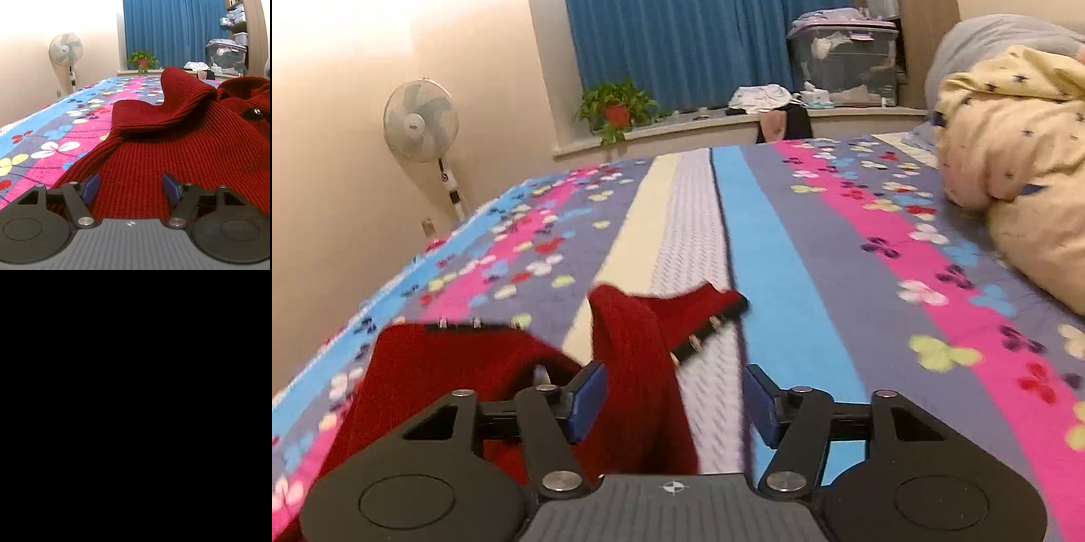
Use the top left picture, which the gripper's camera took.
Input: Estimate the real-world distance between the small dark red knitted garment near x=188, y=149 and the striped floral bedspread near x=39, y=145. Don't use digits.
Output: twenty-five centimetres
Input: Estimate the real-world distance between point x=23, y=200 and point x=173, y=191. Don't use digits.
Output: ten centimetres
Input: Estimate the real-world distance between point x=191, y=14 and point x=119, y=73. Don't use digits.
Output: one hundred seventy-one centimetres
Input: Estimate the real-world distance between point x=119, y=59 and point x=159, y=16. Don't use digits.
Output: one hundred sixteen centimetres
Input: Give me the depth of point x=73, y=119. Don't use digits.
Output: thirty-eight centimetres
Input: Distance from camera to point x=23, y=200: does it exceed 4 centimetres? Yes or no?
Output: yes
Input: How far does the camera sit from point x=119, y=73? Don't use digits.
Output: one hundred ninety-three centimetres
